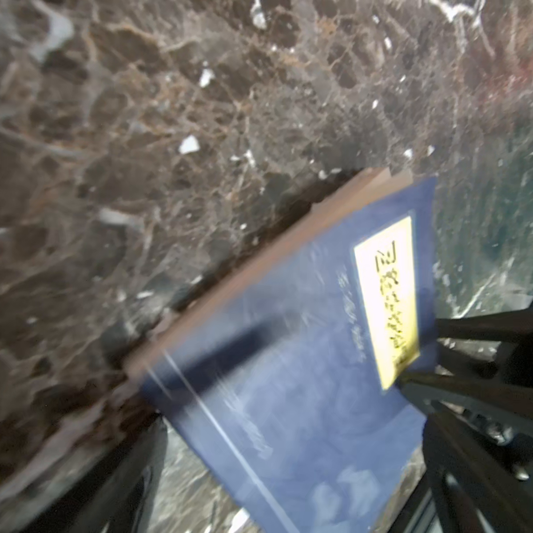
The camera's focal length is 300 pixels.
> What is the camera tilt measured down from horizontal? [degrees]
roughly 52 deg
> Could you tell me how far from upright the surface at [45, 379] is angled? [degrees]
roughly 90 deg
